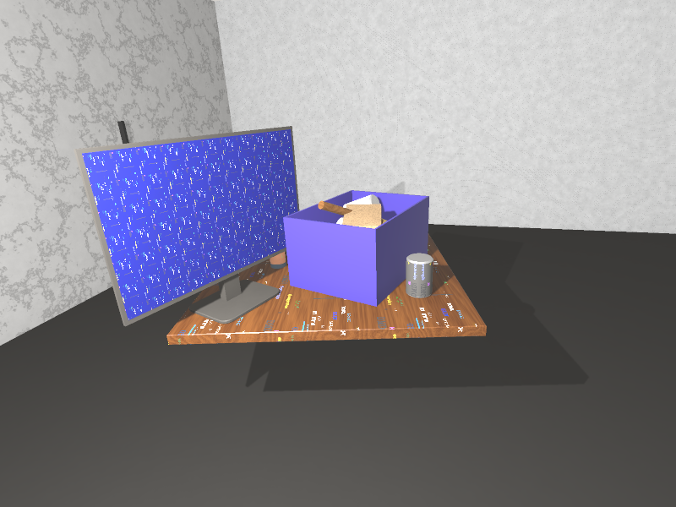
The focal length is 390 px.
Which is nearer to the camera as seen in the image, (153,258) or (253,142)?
(153,258)

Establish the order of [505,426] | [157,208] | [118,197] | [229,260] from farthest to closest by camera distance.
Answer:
[505,426]
[229,260]
[157,208]
[118,197]

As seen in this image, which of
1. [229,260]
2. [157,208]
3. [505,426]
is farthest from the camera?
[505,426]

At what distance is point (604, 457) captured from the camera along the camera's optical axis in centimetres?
151.9

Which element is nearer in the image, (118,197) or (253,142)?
(118,197)

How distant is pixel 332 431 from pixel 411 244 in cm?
98.6

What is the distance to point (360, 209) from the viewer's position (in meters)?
1.21

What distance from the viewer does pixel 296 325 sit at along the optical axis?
0.98 m

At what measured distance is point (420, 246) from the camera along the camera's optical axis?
4.225 feet

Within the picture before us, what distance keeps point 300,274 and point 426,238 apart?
461 mm

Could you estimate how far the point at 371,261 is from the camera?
3.330 ft

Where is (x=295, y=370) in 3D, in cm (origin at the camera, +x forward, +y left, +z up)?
(211.6, 23.3, -64.0)

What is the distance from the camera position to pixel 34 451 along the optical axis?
1684 millimetres

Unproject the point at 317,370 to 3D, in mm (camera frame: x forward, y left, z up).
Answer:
(2106, 113, -637)

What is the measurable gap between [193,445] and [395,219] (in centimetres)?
135.1

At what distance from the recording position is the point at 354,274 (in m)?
1.06

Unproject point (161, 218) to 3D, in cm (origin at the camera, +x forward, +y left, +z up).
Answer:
(88.8, 40.5, 8.1)

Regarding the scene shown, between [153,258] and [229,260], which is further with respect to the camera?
[229,260]

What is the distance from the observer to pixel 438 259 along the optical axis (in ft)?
4.41

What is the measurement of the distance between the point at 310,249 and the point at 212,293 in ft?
1.11

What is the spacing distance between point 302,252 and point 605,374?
1791 mm

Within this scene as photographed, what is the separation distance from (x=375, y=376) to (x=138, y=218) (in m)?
1.53

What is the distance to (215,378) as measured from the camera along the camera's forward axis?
208.2cm
